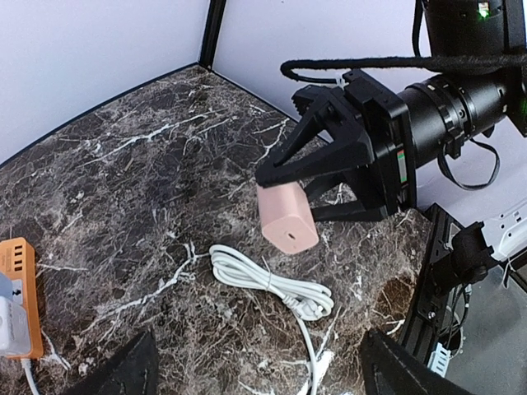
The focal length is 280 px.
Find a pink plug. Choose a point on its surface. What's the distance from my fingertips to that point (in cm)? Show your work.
Where the fingertips would meet: pixel (263, 348), depth ≈ 9.2 cm
Pink plug: pixel (286, 218), depth ≈ 17.0 cm
Ahead = object depth − fingertip depth = 17.0 − 9.2 = 7.8 cm
Right of the fingertips ≈ 1.5 cm
Down from the fingertips ≈ -4.2 cm
Total distance = √(ahead² + right² + down²) = √(7.8² + 1.5² + (-4.2)²) = 9.0 cm
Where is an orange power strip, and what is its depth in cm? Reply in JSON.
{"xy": [17, 253], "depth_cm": 27.5}
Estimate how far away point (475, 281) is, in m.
0.354
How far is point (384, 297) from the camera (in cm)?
41.5
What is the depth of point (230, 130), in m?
0.556
